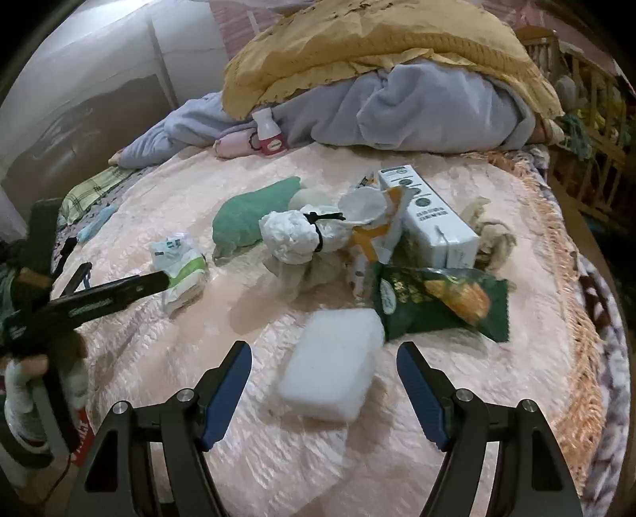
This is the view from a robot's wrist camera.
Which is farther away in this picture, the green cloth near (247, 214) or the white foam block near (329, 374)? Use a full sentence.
Of the green cloth near (247, 214) and the white foam block near (329, 374), the one with the larger depth is the green cloth.

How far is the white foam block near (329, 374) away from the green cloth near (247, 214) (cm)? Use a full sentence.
The vector from the white foam block near (329, 374) to the green cloth near (247, 214) has a length of 19.7 cm.

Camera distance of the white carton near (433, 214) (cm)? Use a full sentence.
Relative to the camera, the white carton near (433, 214) sits at a depth of 14.5 cm.

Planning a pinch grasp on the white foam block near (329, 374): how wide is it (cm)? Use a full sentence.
The white foam block near (329, 374) is approximately 4.3 cm in width.

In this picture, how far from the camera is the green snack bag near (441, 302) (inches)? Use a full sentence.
The green snack bag near (441, 302) appears at a camera distance of 5.1 in.

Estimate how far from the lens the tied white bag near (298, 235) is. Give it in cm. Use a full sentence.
The distance from the camera to the tied white bag near (298, 235) is 14.2 cm.

